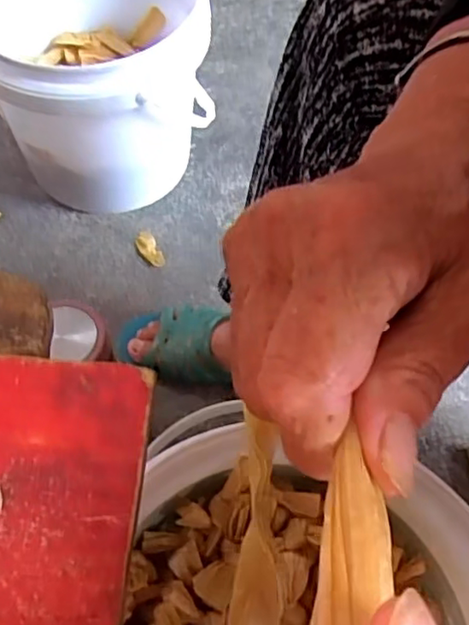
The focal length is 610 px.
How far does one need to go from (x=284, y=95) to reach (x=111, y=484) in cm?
29.5

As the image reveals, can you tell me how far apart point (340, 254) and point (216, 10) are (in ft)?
3.065

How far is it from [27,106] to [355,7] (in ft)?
1.245

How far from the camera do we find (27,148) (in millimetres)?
675

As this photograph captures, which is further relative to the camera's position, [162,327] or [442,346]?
[162,327]

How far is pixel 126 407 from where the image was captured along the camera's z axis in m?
0.171

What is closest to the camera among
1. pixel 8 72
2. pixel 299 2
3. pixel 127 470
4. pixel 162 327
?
pixel 127 470

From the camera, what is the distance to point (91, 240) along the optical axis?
0.734m

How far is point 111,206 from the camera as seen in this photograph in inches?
29.11

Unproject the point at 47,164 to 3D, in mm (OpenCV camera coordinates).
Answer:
(-212, -167, 686)

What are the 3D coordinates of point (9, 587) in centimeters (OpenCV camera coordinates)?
(-5.5, 6.8, 14.7)

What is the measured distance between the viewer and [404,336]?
5.90 inches

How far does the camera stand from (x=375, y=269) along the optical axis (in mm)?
136

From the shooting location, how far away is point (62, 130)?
23.90 inches

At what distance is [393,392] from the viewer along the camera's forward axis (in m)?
0.141

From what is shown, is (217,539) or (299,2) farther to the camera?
(299,2)

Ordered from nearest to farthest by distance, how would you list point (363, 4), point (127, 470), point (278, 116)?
point (127, 470) → point (363, 4) → point (278, 116)

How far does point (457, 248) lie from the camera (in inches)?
5.95

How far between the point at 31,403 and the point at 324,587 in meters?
0.097

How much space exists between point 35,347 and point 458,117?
0.152 metres

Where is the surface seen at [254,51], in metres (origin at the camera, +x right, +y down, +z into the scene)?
(0.029, -0.386, 0.907)

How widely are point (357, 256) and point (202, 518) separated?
0.318m
